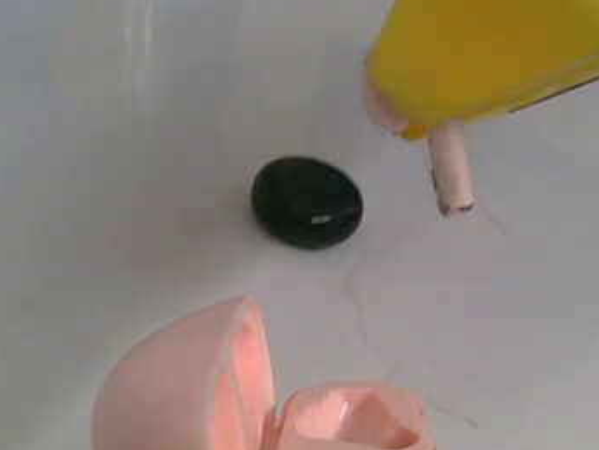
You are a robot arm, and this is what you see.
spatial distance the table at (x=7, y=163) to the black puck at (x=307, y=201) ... 12.4 centimetres
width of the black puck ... 4.7 centimetres
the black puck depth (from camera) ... 28.4 centimetres
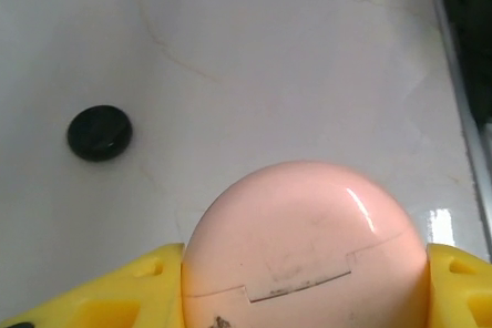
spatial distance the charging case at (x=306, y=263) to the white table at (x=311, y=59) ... 35.1 centimetres
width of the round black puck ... 4.9 centimetres
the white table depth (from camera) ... 42.0 centimetres
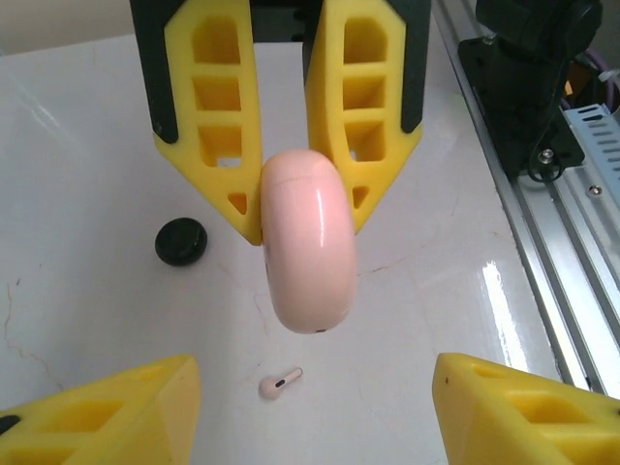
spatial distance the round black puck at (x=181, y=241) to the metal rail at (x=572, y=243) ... 34.3 centimetres
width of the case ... 2.2 centimetres
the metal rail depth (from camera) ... 32.0 centimetres
